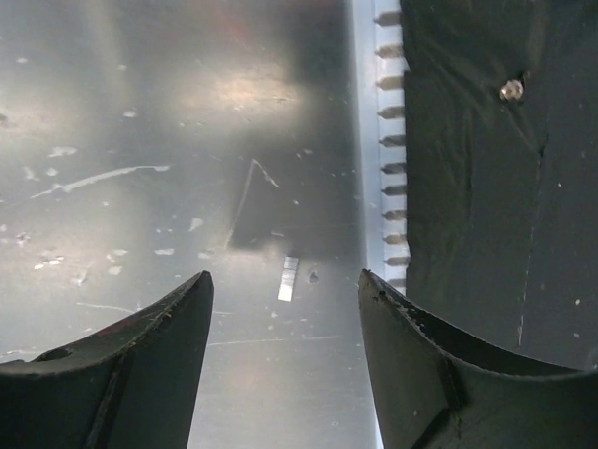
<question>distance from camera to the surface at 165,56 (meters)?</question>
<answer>0.145</answer>
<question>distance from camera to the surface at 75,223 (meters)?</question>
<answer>0.170</answer>
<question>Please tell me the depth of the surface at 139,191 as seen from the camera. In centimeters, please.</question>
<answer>16.4</answer>
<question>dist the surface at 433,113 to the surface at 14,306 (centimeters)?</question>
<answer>21.4</answer>
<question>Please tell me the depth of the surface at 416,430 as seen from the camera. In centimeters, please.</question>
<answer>8.1</answer>
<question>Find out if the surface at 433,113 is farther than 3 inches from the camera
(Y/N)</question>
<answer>Y</answer>
